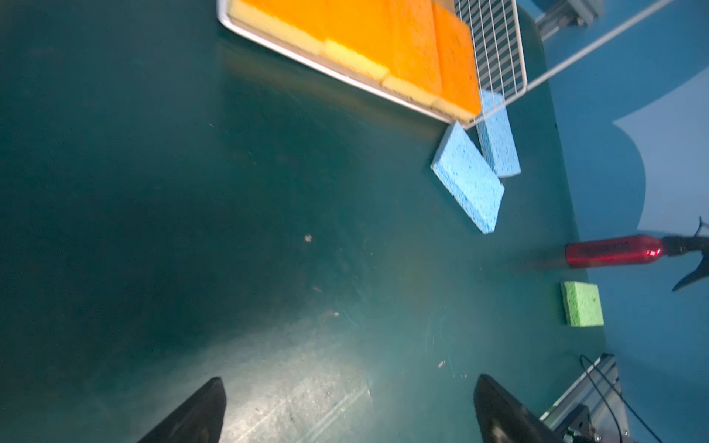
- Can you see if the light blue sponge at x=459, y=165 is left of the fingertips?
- No.
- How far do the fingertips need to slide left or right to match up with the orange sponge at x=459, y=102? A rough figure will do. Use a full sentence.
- The left/right gap between the gripper fingers and the orange sponge at x=459, y=102 measures 126 mm to the right.
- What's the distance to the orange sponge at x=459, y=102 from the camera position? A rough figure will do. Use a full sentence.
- Relative to the camera, the orange sponge at x=459, y=102 sits at a depth of 276 mm.
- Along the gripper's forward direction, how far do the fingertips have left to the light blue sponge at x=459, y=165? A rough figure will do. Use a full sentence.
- Projected onto the approach axis, the distance from the fingertips to the light blue sponge at x=459, y=165 comes to 240 mm.
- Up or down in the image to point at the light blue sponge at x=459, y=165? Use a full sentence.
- From the wrist cam's viewpoint, getting the tool on the light blue sponge at x=459, y=165 means going up.
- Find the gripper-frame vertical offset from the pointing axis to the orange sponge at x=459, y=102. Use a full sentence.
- The up/down offset of the orange sponge at x=459, y=102 from the tool axis, in gripper coordinates, is 95 mm up.
